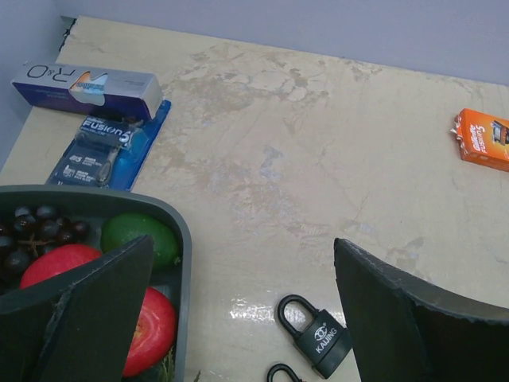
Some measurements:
Would you disagree or agree with calling it a mistake to say the black padlock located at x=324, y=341 is left of the gripper from the camera's view?
agree
If you stood beside the camera facing the same way as the lens, which side is the fruit tray located at x=89, y=204 on, left or right?
left
